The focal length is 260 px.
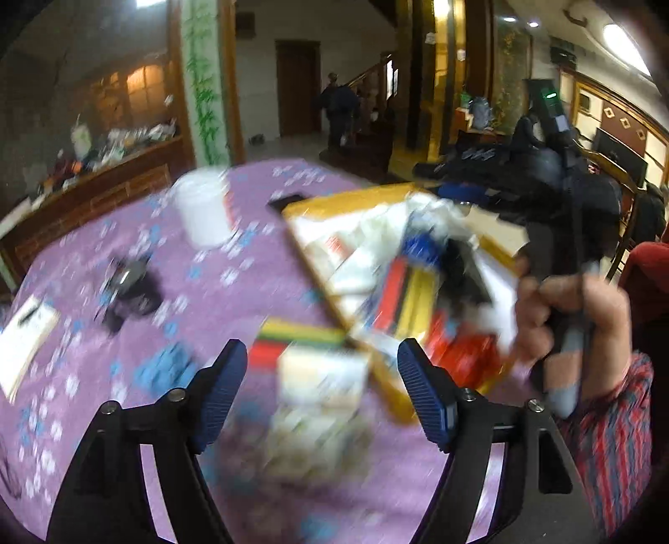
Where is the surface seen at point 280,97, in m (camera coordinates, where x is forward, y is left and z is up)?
(3.864, 0.728, 3.206)

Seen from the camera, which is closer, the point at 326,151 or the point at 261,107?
the point at 326,151

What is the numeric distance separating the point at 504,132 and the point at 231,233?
378.7 centimetres

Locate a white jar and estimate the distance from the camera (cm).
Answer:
(205, 209), 33.3 cm

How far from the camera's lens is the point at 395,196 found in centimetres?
41.1

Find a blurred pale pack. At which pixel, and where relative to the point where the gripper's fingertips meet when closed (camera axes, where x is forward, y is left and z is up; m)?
(322, 377), offset (0.045, -0.001, -0.039)

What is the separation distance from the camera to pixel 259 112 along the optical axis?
3.810 meters

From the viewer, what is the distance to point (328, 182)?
0.543m

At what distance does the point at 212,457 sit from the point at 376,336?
166mm

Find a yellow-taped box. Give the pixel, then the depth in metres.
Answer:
[335,201], 0.378 metres

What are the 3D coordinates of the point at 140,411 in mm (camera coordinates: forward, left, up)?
(60, 59, -45)

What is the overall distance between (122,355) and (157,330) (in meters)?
0.055

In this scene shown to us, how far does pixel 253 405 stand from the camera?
0.632 ft

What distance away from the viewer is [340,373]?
174 millimetres

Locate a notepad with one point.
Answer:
(25, 339)

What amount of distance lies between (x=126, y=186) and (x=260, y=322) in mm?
1079

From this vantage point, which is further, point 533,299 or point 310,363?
point 310,363

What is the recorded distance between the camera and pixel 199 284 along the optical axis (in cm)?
30.7

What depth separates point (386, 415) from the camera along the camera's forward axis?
0.601ft

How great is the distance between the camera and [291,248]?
36.4cm

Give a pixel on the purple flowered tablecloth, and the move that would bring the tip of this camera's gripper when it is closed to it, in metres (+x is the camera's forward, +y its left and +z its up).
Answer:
[218, 293], offset (0.164, 0.124, 0.011)

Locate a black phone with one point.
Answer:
(287, 201)

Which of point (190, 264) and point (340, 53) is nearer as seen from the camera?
point (190, 264)
